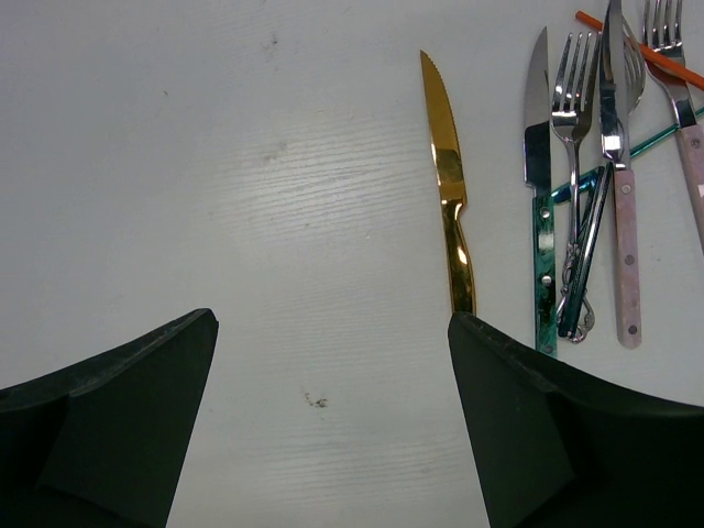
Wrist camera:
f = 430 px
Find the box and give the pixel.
not found

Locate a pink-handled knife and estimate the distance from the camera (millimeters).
x=619, y=186, 273 mm

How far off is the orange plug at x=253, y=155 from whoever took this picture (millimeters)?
no orange plug visible

